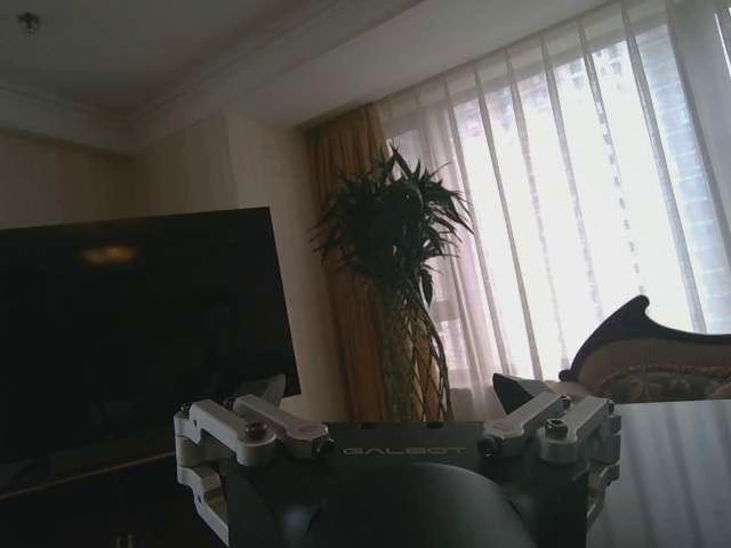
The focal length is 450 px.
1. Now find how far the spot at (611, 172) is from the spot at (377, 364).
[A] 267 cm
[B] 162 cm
B
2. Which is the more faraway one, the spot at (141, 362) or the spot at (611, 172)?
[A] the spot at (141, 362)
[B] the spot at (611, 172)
B
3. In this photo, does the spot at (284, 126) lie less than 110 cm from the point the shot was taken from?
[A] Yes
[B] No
B
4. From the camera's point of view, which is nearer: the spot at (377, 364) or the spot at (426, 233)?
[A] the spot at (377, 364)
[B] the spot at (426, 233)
B
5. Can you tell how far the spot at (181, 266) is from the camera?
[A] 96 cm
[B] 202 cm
B
